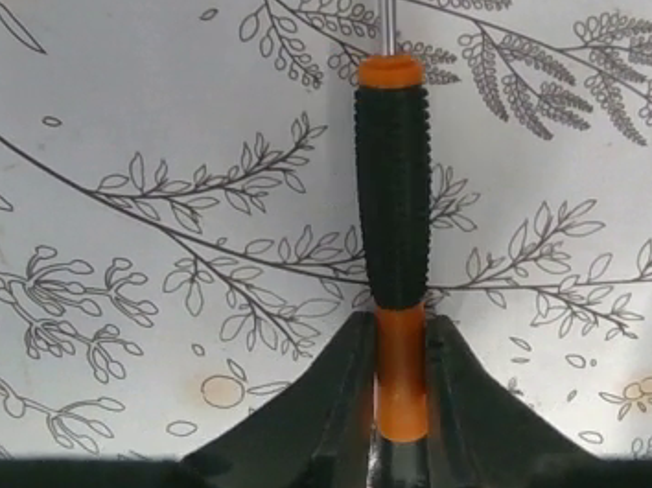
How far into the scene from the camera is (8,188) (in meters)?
0.136

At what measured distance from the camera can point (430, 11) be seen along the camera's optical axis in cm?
12.0

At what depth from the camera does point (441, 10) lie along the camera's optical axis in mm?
120

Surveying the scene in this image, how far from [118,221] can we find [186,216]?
0.041 ft

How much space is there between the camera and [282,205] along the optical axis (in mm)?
137

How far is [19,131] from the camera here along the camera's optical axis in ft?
0.431

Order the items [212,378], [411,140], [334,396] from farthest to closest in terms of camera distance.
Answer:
[212,378] → [411,140] → [334,396]

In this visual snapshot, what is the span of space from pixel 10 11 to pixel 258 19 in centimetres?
4.0

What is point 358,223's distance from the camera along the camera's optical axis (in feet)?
0.454

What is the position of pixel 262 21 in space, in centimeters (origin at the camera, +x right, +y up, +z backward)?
(-1.0, 3.7, -12.2)

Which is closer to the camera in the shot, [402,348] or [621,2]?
[621,2]

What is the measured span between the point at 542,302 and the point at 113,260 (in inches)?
3.39

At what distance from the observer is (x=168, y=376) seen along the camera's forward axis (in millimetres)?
155

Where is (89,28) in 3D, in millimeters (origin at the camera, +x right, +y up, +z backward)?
(-39, 36, -123)

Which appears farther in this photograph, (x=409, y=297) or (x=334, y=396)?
(x=409, y=297)

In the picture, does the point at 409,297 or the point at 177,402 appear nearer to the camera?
the point at 409,297

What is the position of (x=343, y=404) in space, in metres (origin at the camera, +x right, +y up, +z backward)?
(0.003, -0.022, -0.097)

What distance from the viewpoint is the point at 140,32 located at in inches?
4.84

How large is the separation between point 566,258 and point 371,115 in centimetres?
5.3

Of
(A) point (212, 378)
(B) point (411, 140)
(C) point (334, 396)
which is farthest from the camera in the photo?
(A) point (212, 378)

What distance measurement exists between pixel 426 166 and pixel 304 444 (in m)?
0.058

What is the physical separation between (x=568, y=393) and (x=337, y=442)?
91 mm

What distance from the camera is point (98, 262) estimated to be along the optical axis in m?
0.143
